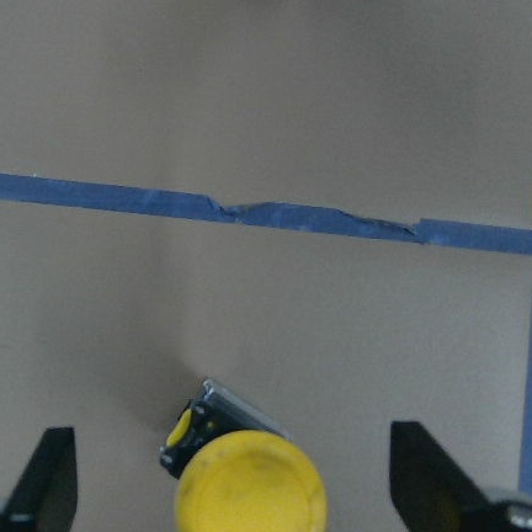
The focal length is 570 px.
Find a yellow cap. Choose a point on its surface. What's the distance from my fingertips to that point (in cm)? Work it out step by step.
Where the fingertips would meet: at (229, 444), depth: about 16.0 cm
Yellow cap: at (249, 482), depth: about 14.0 cm
Ahead = object depth - fingertip depth = 14.0 - 16.0 = -2.0 cm
Right of the fingertips: about 0.3 cm
Down from the fingertips: about 0.2 cm
Distance = sqrt(ahead^2 + right^2 + down^2) = sqrt((-2.0)^2 + 0.3^2 + 0.2^2) = 2.0 cm
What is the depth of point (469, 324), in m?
0.220
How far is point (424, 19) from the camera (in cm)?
22.3
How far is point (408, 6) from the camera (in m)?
0.223
